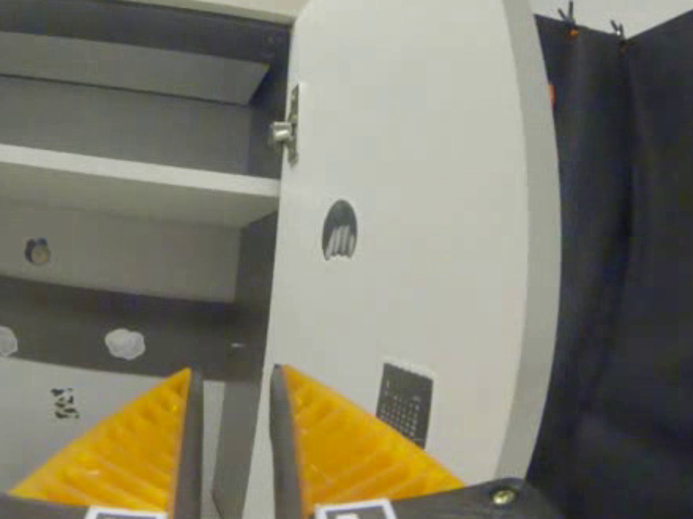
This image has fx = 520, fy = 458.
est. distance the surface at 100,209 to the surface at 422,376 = 47.2 cm.
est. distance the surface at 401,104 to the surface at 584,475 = 107.6 cm.
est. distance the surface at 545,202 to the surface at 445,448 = 9.2 cm.
